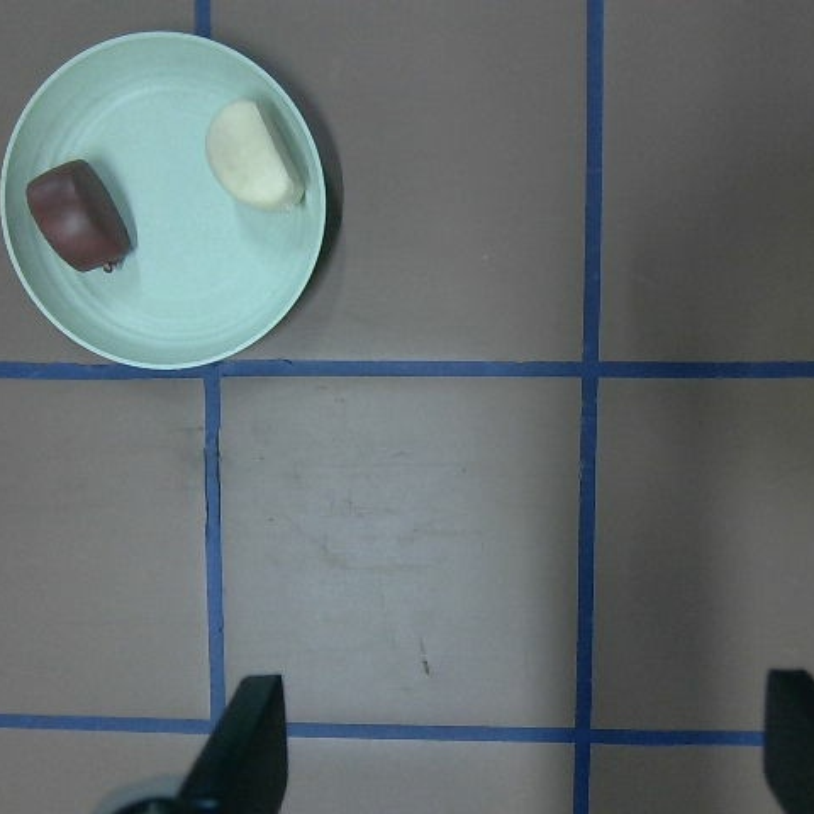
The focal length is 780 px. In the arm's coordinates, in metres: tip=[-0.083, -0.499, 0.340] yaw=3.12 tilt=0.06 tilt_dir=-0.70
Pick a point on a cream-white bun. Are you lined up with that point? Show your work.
Cream-white bun: at (256, 153)
Where the gripper would land: (504, 463)
Gap right in the picture ~ -0.141 m
Gap up in the picture ~ 0.186 m
Picture right, in the arm's axes = (cos(yaw), sin(yaw)) = (cos(3.12), sin(3.12)) = (-1.000, 0.022)
Picture up, in the arm's axes = (-sin(yaw), cos(yaw)) = (-0.022, -1.000)
Move = gap right * picture right + gap up * picture up = -0.141 * (-1.000, 0.022) + 0.186 * (-0.022, -1.000) = (0.137, -0.189) m
New position = tip + move = (-0.083, -0.499) + (0.137, -0.189) = (0.054, -0.688) m
Distance to move = sqrt(0.137**2 + (-0.189)**2) = 0.233 m
Lined up (within 0.02 m)? 0.233 >= 0.02, so no
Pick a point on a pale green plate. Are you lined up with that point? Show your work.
Pale green plate: at (185, 287)
Where the gripper would land: (504, 463)
Gap right in the picture ~ -0.202 m
Gap up in the picture ~ 0.114 m
Picture right, in the arm's axes = (cos(yaw), sin(yaw)) = (cos(3.12), sin(3.12)) = (-1.000, 0.022)
Picture up, in the arm's axes = (-sin(yaw), cos(yaw)) = (-0.022, -1.000)
Move = gap right * picture right + gap up * picture up = -0.202 * (-1.000, 0.022) + 0.114 * (-0.022, -1.000) = (0.199, -0.118) m
New position = tip + move = (-0.083, -0.499) + (0.199, -0.118) = (0.116, -0.617) m
Distance to move = sqrt(0.199**2 + (-0.118)**2) = 0.231 m
Lined up (within 0.02 m)? 0.231 >= 0.02, so no
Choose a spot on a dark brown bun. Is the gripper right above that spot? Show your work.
Dark brown bun: at (77, 214)
Where the gripper would land: (504, 463)
Gap right in the picture ~ -0.248 m
Gap up in the picture ~ 0.154 m
Picture right, in the arm's axes = (cos(yaw), sin(yaw)) = (cos(3.12), sin(3.12)) = (-1.000, 0.022)
Picture up, in the arm's axes = (-sin(yaw), cos(yaw)) = (-0.022, -1.000)
Move = gap right * picture right + gap up * picture up = -0.248 * (-1.000, 0.022) + 0.154 * (-0.022, -1.000) = (0.245, -0.159) m
New position = tip + move = (-0.083, -0.499) + (0.245, -0.159) = (0.162, -0.658) m
Distance to move = sqrt(0.245**2 + (-0.159)**2) = 0.292 m
Lined up (within 0.02 m)? 0.292 >= 0.02, so no
